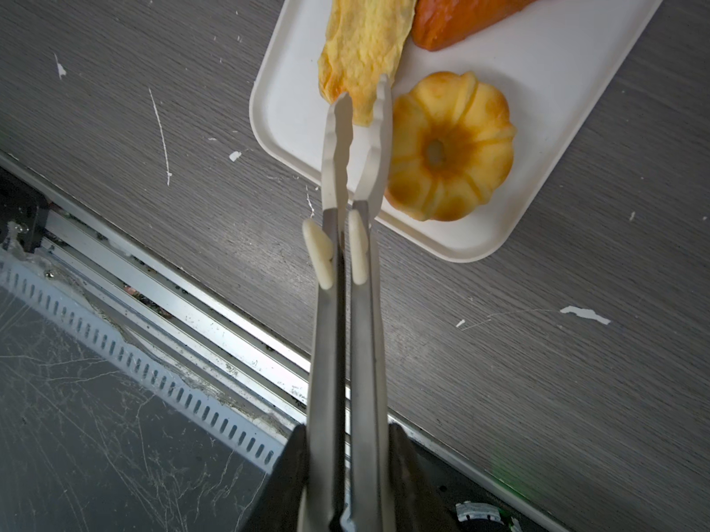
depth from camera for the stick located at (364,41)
About 0.196 metres.
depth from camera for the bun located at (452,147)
About 0.192 metres.
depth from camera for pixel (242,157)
About 0.257 metres.
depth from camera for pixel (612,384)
About 0.235 metres.
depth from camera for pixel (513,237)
About 0.231 metres.
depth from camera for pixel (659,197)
About 0.211 metres.
